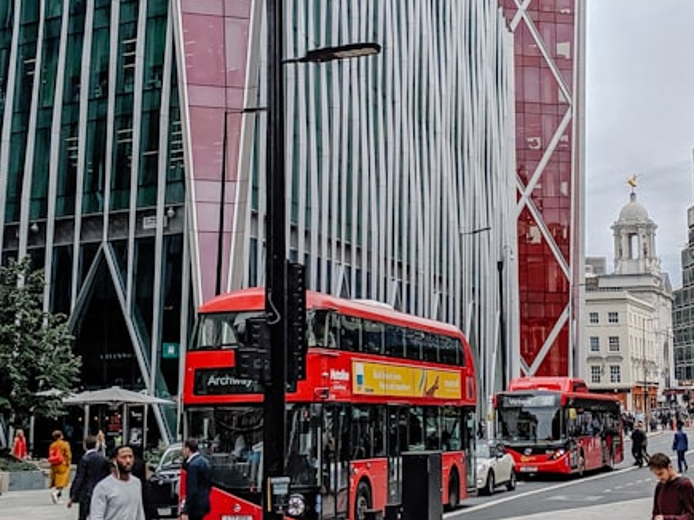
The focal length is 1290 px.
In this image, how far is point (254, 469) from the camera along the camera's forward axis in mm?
21321

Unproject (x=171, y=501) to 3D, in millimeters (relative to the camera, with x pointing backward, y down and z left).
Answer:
(-26073, 4751, 3425)

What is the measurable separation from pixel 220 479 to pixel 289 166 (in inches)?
1154

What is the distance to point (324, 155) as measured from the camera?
5384cm

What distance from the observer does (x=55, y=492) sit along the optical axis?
32414 millimetres

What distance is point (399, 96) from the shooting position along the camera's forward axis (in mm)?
67056

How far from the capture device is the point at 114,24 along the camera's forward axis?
49137mm

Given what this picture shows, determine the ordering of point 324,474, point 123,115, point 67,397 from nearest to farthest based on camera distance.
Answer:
point 324,474 < point 67,397 < point 123,115

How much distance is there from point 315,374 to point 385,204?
1677 inches

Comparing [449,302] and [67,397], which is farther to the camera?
[449,302]

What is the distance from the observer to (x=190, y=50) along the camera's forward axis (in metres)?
47.0

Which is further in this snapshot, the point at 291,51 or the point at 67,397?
the point at 291,51

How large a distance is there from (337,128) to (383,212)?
8.33 meters

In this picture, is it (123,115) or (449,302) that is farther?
(449,302)

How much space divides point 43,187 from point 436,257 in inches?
1116

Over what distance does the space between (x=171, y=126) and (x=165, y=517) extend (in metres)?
22.5

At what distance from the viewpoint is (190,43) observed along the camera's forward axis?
154 ft

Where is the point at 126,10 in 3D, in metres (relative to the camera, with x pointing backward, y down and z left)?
(-48.97, -9.42, 8.25)

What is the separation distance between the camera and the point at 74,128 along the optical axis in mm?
50168

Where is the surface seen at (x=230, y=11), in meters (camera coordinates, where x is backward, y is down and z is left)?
(-47.09, -9.06, 4.22)

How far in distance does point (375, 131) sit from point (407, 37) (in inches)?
394

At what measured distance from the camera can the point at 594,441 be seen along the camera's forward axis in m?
46.4

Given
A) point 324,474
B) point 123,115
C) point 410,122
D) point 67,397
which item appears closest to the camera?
point 324,474
